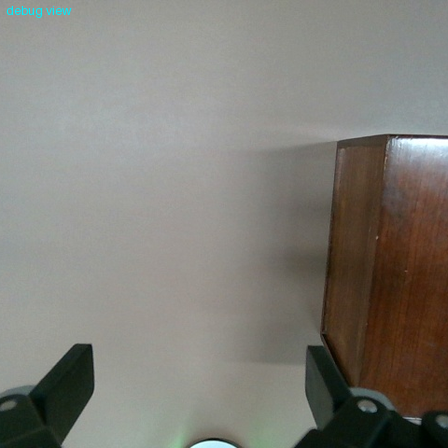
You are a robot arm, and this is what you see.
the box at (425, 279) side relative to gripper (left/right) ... Right.
